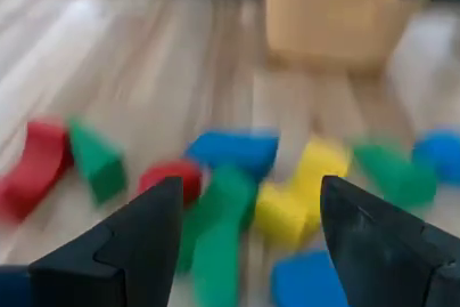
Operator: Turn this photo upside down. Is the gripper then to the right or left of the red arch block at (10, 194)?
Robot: Left.
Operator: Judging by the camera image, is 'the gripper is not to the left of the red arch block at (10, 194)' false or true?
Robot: True.
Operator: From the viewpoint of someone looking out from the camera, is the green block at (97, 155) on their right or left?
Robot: Left.
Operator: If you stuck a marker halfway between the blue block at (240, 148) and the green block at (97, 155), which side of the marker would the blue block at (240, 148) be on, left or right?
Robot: Right.
